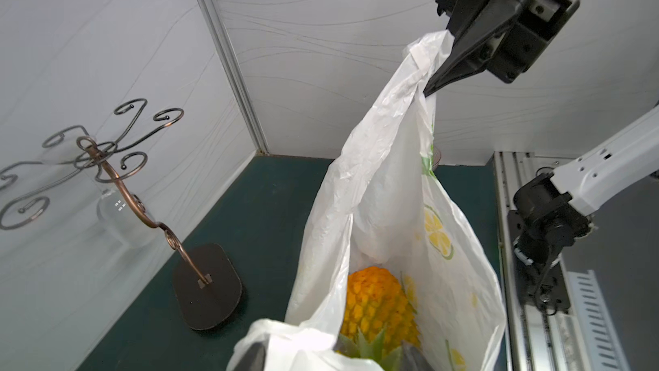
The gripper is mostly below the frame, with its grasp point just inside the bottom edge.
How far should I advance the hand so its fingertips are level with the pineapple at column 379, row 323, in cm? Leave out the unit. 21
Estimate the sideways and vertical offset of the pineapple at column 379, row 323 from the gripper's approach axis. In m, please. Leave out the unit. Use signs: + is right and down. [0.07, 0.22]
